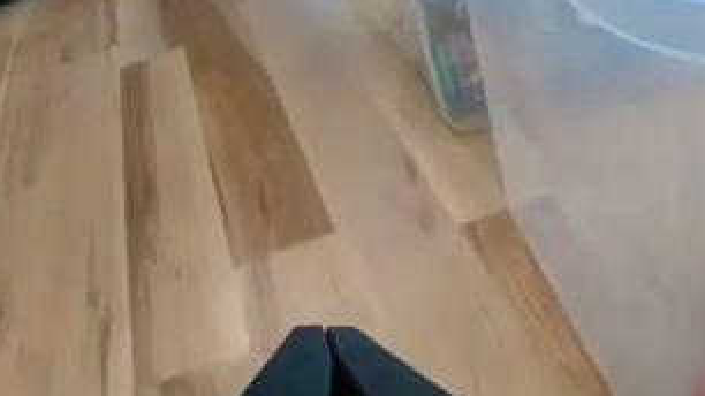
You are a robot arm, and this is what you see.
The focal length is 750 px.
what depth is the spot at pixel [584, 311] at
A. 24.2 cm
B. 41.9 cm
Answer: A
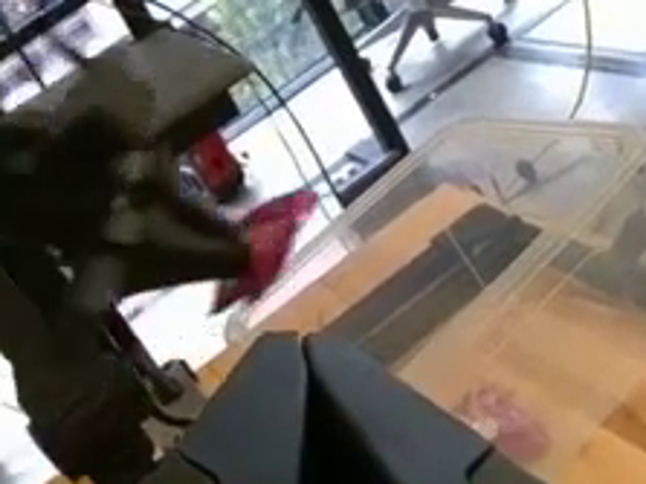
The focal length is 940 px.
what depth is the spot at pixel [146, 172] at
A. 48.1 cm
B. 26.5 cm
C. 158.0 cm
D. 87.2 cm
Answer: A
